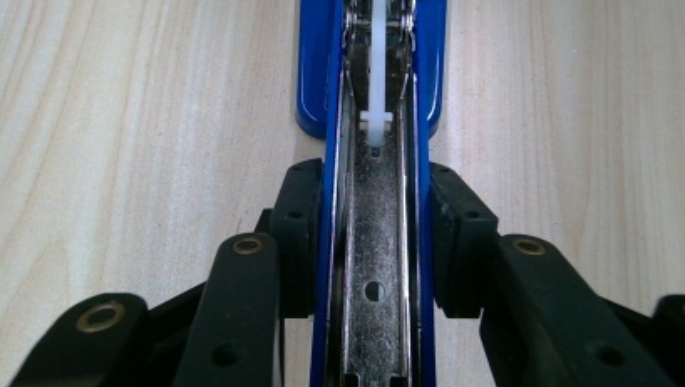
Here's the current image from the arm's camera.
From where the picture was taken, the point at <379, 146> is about 9 cm away.
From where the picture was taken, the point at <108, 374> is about 5 cm away.
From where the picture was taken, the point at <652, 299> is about 12 cm away.
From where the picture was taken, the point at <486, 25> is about 14 cm away.
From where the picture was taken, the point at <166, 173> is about 12 cm away.
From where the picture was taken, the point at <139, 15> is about 14 cm away.
